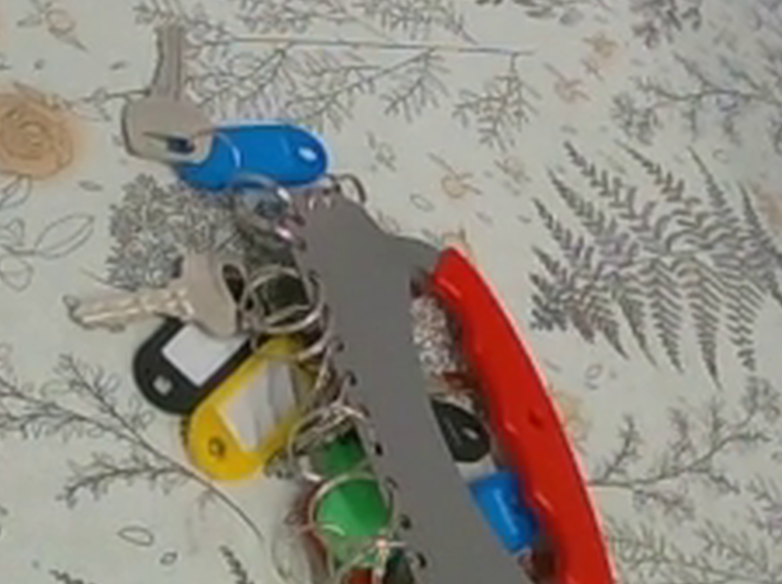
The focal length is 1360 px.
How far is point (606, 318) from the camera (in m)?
0.45
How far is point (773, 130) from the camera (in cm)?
58.7
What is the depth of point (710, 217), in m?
0.52
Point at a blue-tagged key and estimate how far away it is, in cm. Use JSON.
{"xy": [272, 154], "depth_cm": 38.7}
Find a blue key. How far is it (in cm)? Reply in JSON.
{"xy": [502, 505], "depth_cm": 37.4}
